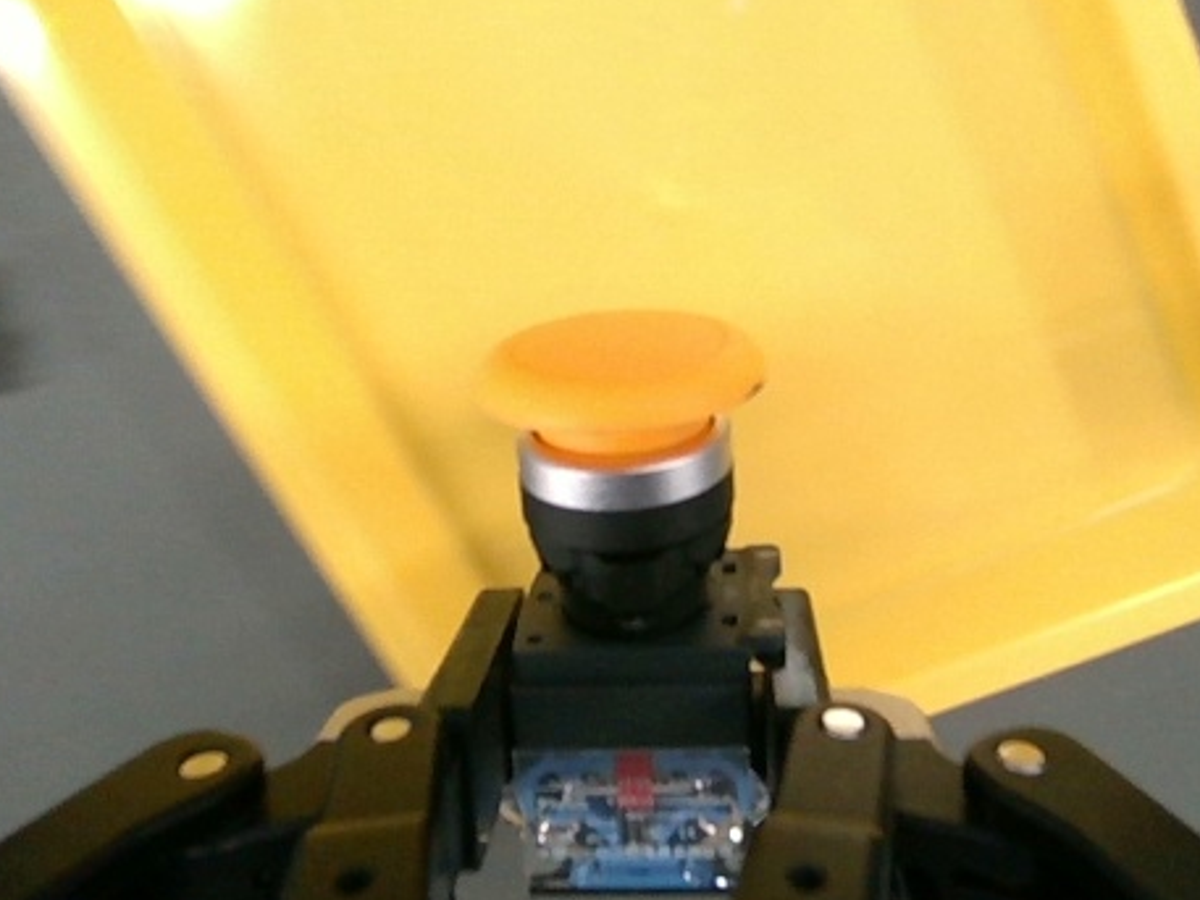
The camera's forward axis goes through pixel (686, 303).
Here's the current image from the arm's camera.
Identify the yellow button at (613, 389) and give its position relative to the camera as x, y, z in m, using the axes x right, y up, z forward.
(-0.010, -0.012, 0.136)
